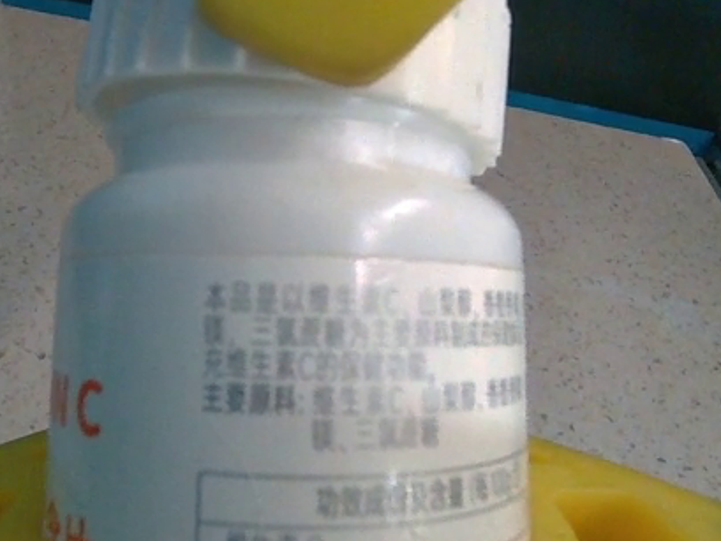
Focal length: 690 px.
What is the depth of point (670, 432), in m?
0.294
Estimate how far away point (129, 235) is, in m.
0.050
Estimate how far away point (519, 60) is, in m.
0.613
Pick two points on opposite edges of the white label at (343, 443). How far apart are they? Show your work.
Actual span ~ 3.8 cm
Opposite edges: (50, 443), (524, 443)
Apparent span = 524 - 50 = 474 px
